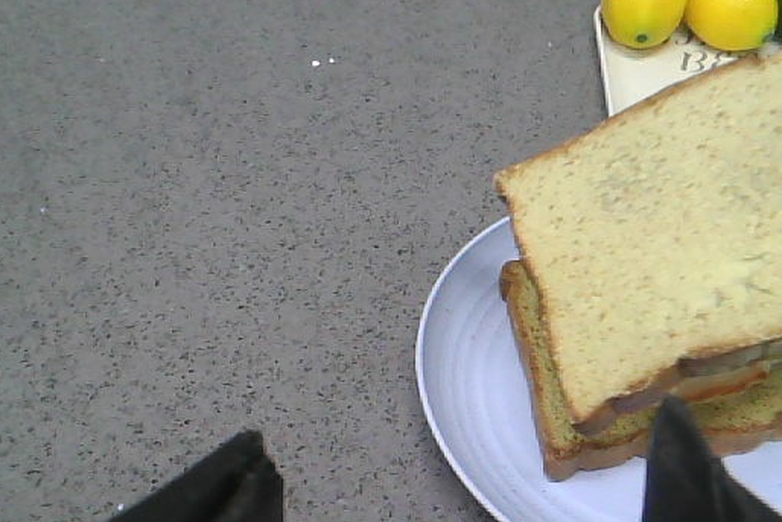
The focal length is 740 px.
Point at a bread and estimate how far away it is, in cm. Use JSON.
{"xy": [692, 239], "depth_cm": 27.6}
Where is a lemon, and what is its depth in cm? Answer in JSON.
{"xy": [641, 19], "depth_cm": 52.6}
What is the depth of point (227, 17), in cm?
57.9
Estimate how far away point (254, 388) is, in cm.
35.4
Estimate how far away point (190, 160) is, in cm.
46.4
